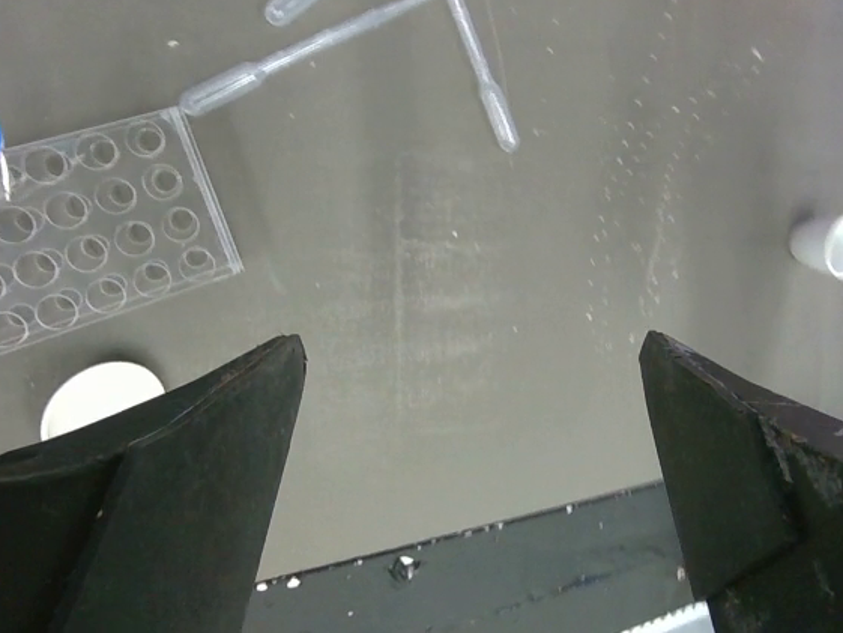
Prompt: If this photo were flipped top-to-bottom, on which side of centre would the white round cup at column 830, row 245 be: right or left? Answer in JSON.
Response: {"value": "right"}

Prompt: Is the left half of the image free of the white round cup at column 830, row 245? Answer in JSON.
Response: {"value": "yes"}

